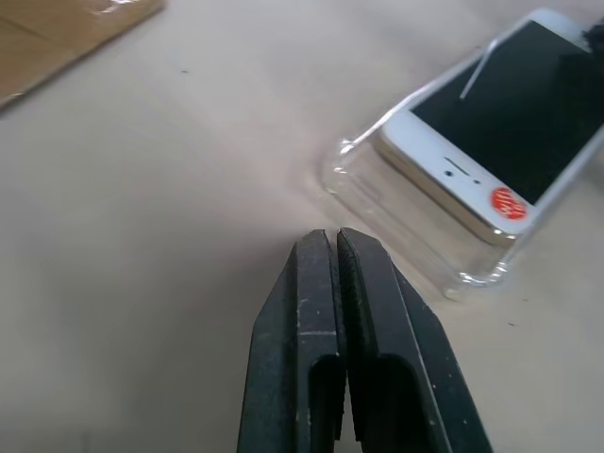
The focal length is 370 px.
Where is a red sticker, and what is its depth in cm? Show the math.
Location: (508, 207)
Opposite edges: (493, 191), (522, 218)
Apparent size = sqrt((522 - 493)^2 + (218 - 191)^2) = 40 px
Real size ≈ 1.2 cm
Depth = focal length * real size / apparent size = 370 * 1.2 / 40 = 11.1 cm
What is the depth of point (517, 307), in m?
0.10
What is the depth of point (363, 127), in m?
0.13
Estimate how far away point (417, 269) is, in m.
0.11
